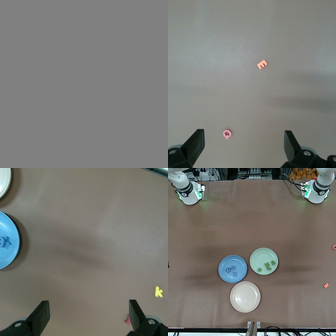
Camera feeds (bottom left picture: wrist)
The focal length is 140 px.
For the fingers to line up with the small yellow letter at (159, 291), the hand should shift 20.7 centimeters right.
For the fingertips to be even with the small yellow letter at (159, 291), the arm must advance 25.4 centimeters.
